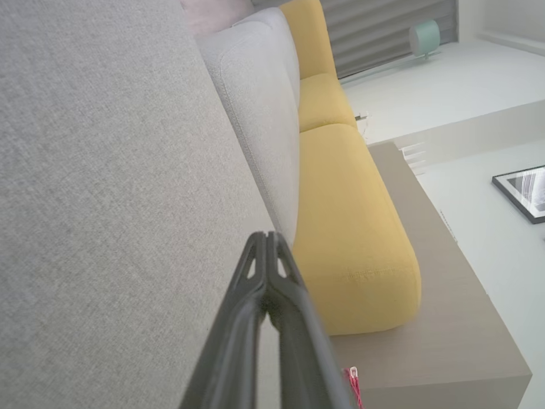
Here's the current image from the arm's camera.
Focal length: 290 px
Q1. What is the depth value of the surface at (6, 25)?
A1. 0.135 metres

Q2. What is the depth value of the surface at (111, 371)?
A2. 0.151 metres

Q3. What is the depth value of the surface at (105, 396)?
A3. 0.146 metres

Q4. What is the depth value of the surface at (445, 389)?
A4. 0.795 metres

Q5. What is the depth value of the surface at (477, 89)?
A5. 2.154 metres

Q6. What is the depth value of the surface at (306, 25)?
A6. 2.592 metres

